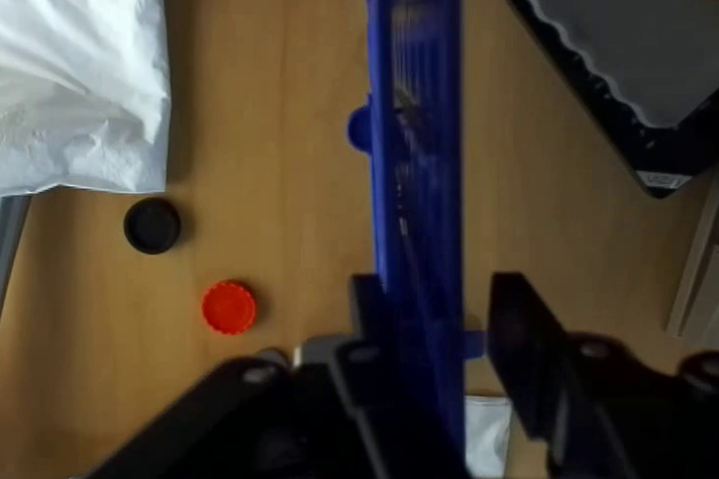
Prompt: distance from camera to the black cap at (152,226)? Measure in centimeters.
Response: 39.4 centimeters

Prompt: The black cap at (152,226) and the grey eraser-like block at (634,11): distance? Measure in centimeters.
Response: 25.9 centimeters

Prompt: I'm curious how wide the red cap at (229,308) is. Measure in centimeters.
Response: 3.2 centimeters

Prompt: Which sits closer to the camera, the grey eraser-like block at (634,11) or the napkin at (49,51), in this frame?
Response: the grey eraser-like block

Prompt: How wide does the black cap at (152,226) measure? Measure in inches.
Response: 1.3 inches

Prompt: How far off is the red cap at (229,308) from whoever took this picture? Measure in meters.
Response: 0.407 meters

